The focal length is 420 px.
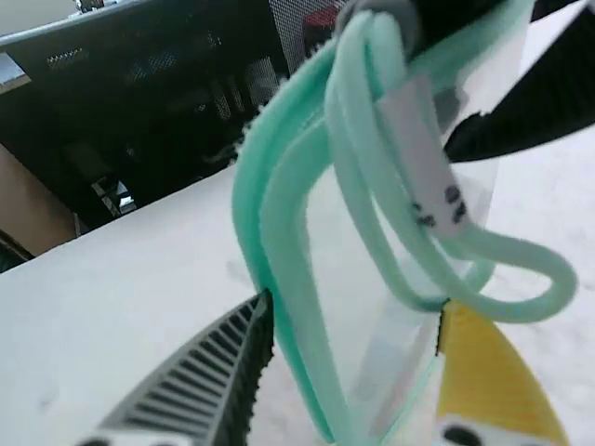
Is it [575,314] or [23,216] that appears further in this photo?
[23,216]

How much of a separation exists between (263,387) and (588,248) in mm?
248

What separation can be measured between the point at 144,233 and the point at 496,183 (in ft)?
1.174

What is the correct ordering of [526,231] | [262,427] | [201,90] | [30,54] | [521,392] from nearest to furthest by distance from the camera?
[521,392], [262,427], [526,231], [30,54], [201,90]

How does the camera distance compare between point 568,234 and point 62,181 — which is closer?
point 568,234

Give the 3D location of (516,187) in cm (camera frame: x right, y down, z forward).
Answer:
(19.0, -3.2, 36.4)

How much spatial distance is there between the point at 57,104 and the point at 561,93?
574mm

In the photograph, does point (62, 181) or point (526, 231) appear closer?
point (526, 231)

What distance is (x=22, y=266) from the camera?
47.2 centimetres

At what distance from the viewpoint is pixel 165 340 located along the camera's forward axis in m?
0.337

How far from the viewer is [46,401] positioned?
321 millimetres

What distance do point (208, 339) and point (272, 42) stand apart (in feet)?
1.938

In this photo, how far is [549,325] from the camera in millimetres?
263

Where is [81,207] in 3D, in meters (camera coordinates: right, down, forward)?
(-0.787, -0.062, 1.545)

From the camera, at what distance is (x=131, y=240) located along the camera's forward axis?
458mm

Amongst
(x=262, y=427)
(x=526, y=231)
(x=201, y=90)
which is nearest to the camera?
(x=262, y=427)

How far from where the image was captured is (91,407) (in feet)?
1.005

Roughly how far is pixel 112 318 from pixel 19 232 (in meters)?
0.830

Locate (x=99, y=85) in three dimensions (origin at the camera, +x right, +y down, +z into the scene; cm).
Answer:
(-24.9, -17.5, 53.3)

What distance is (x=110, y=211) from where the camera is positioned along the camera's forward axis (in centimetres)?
168.6

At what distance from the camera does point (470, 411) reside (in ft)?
0.260

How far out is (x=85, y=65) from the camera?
1.647 feet

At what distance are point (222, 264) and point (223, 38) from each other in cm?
34.6
